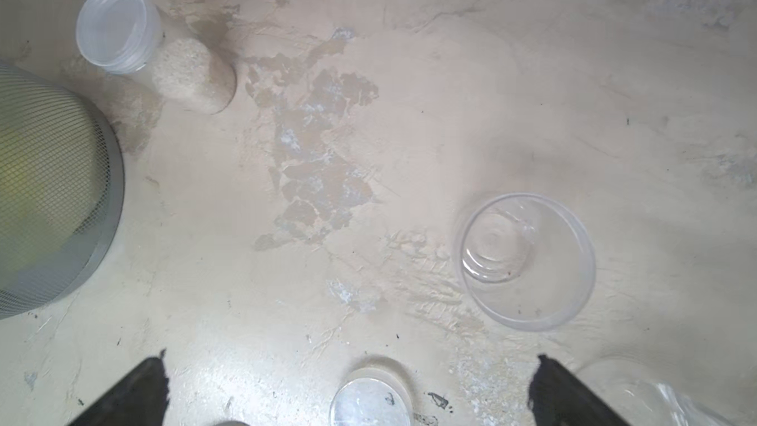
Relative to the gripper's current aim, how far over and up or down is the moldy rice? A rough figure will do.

Left: 13 centimeters and up: 2 centimeters

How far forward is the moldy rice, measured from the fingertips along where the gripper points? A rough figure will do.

24 centimeters

